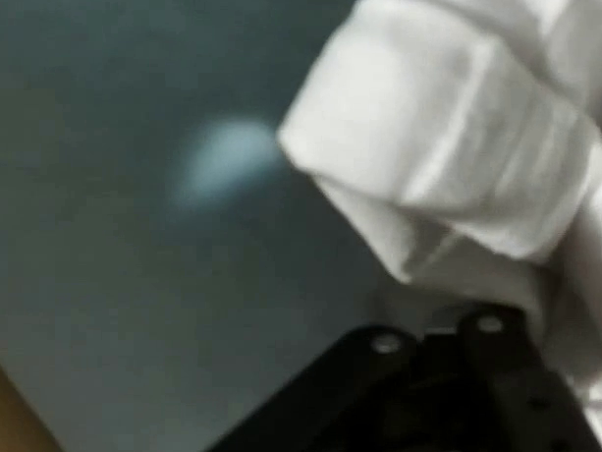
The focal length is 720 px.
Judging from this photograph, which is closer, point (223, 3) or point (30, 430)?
point (223, 3)

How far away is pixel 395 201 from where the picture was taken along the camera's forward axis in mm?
121

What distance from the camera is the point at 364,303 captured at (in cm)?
15.6

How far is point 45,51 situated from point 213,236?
0.042 meters

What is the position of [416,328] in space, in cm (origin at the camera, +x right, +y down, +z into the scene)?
(2.6, 2.3, 15.8)

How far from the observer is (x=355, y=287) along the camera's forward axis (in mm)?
154

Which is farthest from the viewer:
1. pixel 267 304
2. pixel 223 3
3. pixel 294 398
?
pixel 267 304

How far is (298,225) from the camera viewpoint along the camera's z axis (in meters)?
0.146

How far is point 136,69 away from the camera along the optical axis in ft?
0.423

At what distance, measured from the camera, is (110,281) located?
0.141 m

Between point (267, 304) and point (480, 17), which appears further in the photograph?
point (267, 304)

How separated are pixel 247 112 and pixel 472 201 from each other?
45 millimetres

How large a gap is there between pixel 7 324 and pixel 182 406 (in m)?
0.036

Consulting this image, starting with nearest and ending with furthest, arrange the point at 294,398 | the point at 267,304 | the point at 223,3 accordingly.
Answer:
the point at 294,398 → the point at 223,3 → the point at 267,304

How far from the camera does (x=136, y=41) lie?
0.127 m

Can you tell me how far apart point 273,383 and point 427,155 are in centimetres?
6.4

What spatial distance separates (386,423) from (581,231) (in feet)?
0.172

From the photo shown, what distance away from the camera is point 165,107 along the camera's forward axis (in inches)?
5.21

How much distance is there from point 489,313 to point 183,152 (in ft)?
0.206

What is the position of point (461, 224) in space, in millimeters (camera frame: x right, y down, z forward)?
(28, 0, 124)

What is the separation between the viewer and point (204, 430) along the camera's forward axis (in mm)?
155

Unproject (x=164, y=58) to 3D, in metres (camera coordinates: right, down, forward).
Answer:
(-0.023, -0.029, 0.129)

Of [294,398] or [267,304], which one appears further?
[267,304]
